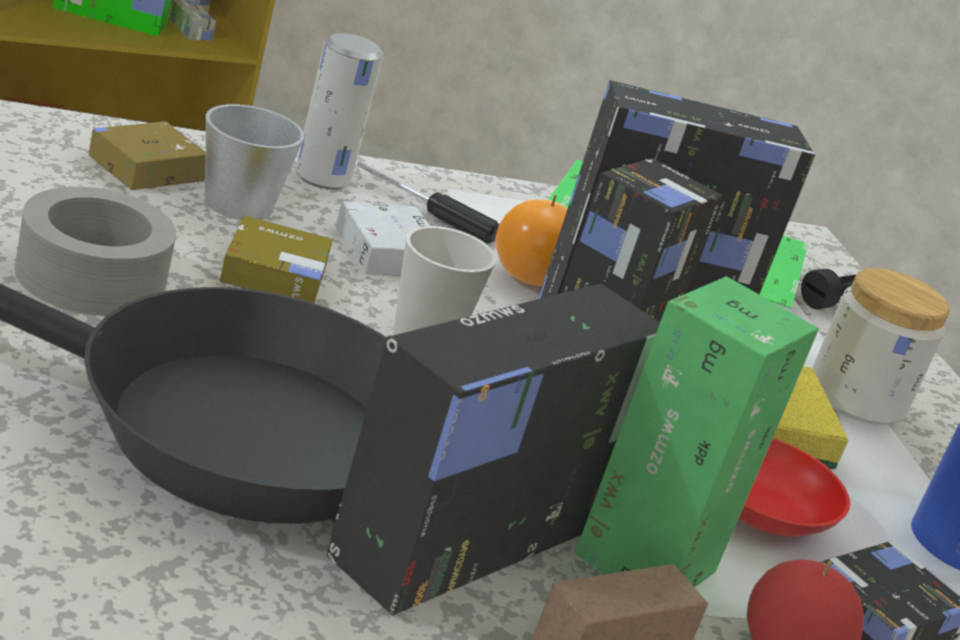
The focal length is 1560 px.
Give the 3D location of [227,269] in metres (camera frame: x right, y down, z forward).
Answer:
(-0.197, -0.039, 1.218)

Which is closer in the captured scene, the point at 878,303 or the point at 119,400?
the point at 119,400

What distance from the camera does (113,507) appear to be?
0.946 metres

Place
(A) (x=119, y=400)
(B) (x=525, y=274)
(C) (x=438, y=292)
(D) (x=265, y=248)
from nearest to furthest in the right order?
(A) (x=119, y=400), (C) (x=438, y=292), (D) (x=265, y=248), (B) (x=525, y=274)

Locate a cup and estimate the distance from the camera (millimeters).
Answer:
[246,165], 1293 millimeters

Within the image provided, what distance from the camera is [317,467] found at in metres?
1.033

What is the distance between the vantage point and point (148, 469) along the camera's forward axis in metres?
0.966

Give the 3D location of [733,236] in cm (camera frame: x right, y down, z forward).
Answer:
(19.7, -6.5, 121.3)

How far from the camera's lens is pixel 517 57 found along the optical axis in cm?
375.3

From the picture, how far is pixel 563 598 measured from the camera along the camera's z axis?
0.904m

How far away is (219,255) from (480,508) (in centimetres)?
42.3

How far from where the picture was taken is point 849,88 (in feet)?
11.536

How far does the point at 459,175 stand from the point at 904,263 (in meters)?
2.311

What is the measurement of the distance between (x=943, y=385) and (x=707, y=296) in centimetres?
53.8

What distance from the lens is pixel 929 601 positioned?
1.043 meters

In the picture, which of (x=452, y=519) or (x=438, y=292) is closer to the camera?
(x=452, y=519)

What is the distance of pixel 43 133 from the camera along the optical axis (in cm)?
137.1

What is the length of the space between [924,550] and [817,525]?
0.387 feet

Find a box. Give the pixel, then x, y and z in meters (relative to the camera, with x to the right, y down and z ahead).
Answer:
[486,442], at (0.004, 0.070, 0.899)
